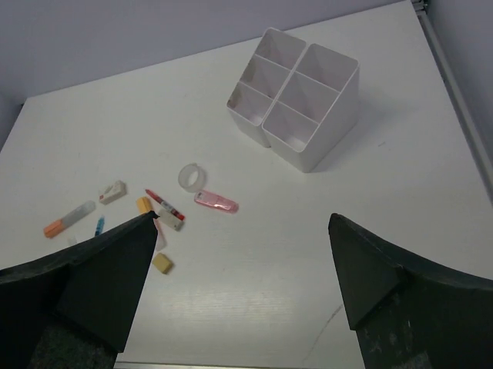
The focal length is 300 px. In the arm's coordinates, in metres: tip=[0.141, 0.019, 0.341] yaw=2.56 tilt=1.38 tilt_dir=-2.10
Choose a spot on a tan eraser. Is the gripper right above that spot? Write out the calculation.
Tan eraser: pixel (162, 261)
Where the gripper would land: (321, 303)
Offset right in the picture ≈ -0.262 m
Offset up in the picture ≈ 0.076 m
Picture right, in the arm's axes = (cos(yaw), sin(yaw)) = (cos(2.56), sin(2.56)) = (-0.836, 0.549)
Picture up, in the arm's axes = (-sin(yaw), cos(yaw)) = (-0.549, -0.836)
Move = offset right × picture right + offset up × picture up = -0.262 × (-0.836, 0.549) + 0.076 × (-0.549, -0.836) = (0.177, -0.207) m
New position = tip + move = (0.141, 0.019) + (0.177, -0.207) = (0.318, -0.188) m
Length of the move = √(0.177² + (-0.207)²) = 0.272 m
Lined up (within 0.02 m)? 0.272 ≥ 0.02, so no
